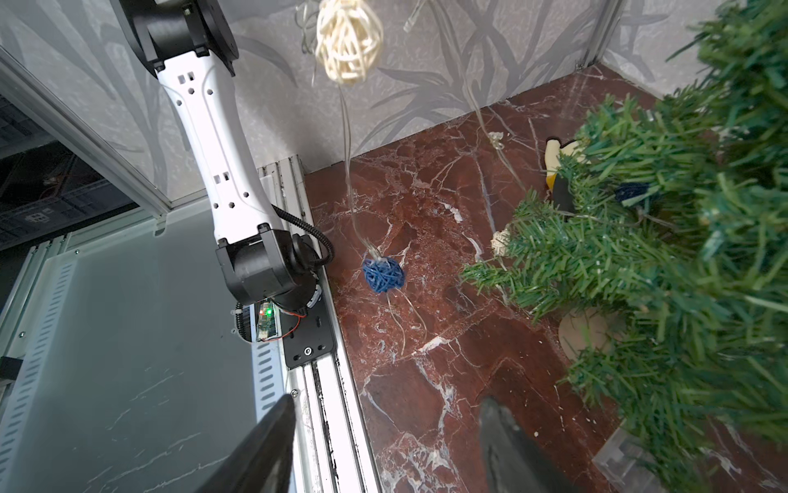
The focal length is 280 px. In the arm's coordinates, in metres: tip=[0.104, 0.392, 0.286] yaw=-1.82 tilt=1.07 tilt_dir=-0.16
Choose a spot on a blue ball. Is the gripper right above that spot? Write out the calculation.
Blue ball: at (384, 274)
Spot straight below the gripper: (423, 439)
Offset right in the image ~ -0.047 m
Offset up in the image ~ 0.196 m
Image right, in the arm's axes = (cos(yaw), sin(yaw)) = (cos(-1.82), sin(-1.82)) = (-0.247, -0.969)
Image up, in the arm's axes = (-sin(yaw), cos(yaw)) = (0.969, -0.247)
Move = offset right * image right + offset up * image up = -0.047 * (-0.247, -0.969) + 0.196 * (0.969, -0.247) = (0.202, -0.003) m
Goal = tip + move = (0.104, 0.392) + (0.202, -0.003) = (0.306, 0.389) m
Length of the move = sqrt(0.202**2 + (-0.003)**2) = 0.202 m
Lined up (within 0.02 m)? 0.202 >= 0.02, so no
